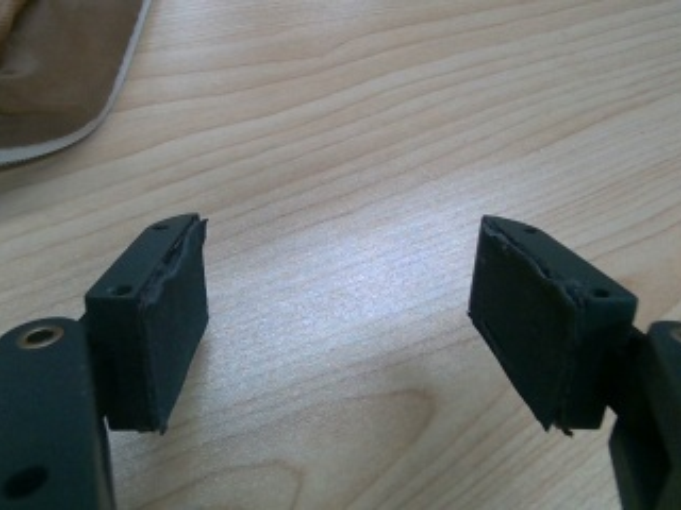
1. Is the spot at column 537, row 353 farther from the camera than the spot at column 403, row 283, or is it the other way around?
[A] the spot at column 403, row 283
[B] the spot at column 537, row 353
A
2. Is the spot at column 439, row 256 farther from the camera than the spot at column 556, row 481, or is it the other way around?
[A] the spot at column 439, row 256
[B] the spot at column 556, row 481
A
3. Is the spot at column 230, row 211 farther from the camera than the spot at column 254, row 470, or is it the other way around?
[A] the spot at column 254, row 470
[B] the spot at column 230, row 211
B
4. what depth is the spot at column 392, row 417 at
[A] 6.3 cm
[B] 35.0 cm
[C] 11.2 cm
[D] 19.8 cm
C
